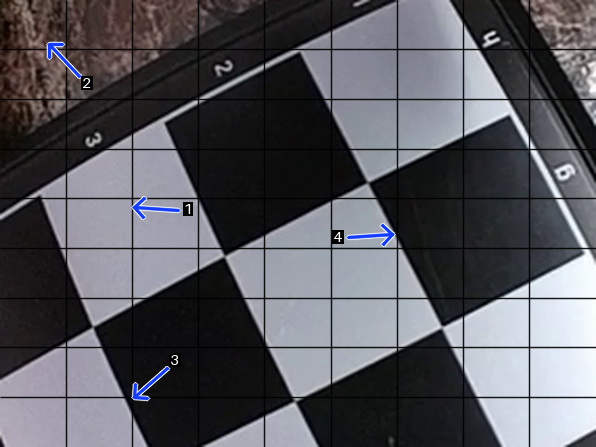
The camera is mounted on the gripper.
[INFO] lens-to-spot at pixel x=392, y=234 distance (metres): 0.136
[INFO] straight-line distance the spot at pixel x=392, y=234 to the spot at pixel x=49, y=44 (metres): 0.102
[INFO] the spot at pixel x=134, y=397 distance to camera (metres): 0.139
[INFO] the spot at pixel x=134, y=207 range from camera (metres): 0.145
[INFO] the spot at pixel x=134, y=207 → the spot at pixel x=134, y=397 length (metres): 0.038
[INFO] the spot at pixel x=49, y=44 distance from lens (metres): 0.173
